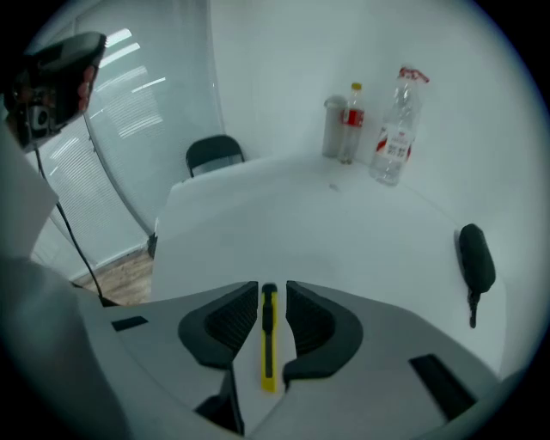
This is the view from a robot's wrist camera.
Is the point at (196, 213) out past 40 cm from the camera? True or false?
false
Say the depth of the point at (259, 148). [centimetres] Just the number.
98.2
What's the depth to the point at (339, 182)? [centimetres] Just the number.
30.9
